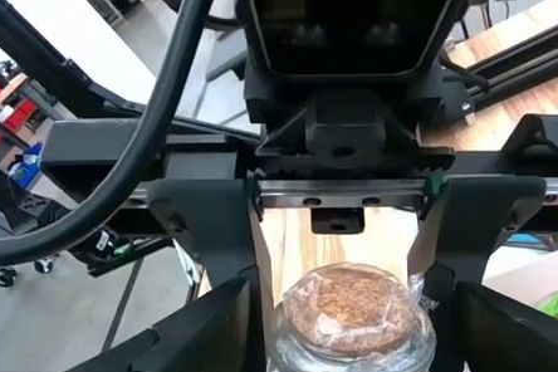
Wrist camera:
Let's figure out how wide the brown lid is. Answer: 2.8cm
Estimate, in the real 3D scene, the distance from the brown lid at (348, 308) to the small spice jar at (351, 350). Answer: 1.1cm
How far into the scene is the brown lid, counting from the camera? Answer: 9.0cm
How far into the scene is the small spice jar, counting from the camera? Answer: 8.2cm
